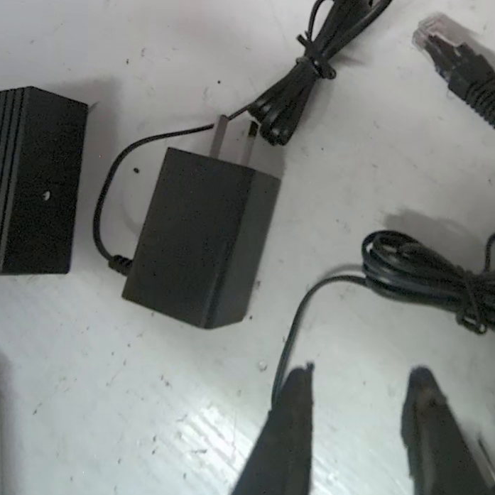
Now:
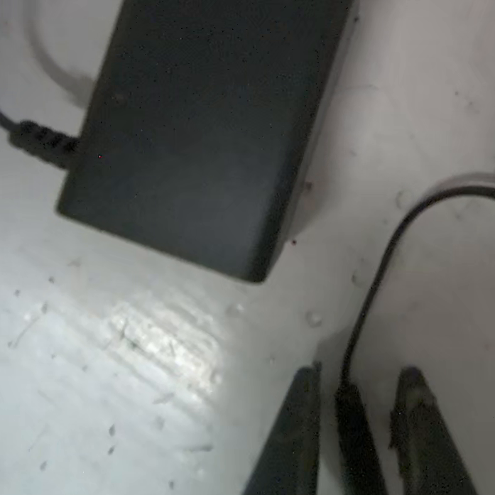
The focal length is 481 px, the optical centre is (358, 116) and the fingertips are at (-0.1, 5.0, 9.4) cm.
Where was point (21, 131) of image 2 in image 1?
[113, 260]
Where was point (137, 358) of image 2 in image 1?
[169, 392]
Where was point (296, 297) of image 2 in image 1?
[252, 351]
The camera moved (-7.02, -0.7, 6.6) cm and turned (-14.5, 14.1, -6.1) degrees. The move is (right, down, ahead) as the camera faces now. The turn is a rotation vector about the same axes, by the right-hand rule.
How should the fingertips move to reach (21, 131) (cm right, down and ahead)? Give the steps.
Match in image 1: (113, 260)
Lens distortion: small
Corrected for the turn = (113, 260) rotated by (14.5, -14.1, 6.1) degrees = (-57, 111)
Disparity in x = -57 − 21 = -78 px
Pixels from centre = -57 − 358 = -415 px
Depth = (focal length × move right − pixels from centre × move ahead) / disparity = (481 × (-7.02) − (-415) × 6.6) / (-78) = (-3376.62 − (-2739)) / (-78) = -637.62 / (-78) = 8.2 cm
Right of the camera = (x − centre x) × depth / focal length = (21 − 358) × 8.2 / 481 = -5.7 cm
Down from the camera = (y − centre y) × depth / focal length = (131 − 116) × 8.2 / 481 = 0.3 cm
From the fingertips = (right, down, depth) − fingertips = (-5.7, 0.3, 8.2) − (-0.1, 5.0, 9.4) = (-5.6, -4.7, -1.2) cm
Between the fingers? no
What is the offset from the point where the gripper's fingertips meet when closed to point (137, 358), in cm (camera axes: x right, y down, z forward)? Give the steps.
Match in image 1: (169, 392)
Lens distortion: small
Corrected for the turn = (169, 392) rotated by (14.5, -14.1, 6.1) degrees = (20, 246)
Disparity in x = 20 − 137 = -117 px
Pixels from centre = 20 − 358 = -338 px
Depth = (focal length × move right − pixels from centre × move ahead) / disparity = (481 × (-7.02) − (-338) × 6.6) / (-117) = (-3376.62 − (-2230.8)) / (-117) = -1145.82 / (-117) = 9.8 cm
Right of the camera ≈ -4.5 cm
Down from the camera ≈ 4.6 cm
From the fingertips = (right, down, depth) − fingertips = (-4.5, 4.6, 9.8) − (-0.1, 5.0, 9.4) = (-4.4, -0.4, 0.4) cm
Between the fingers? maybe
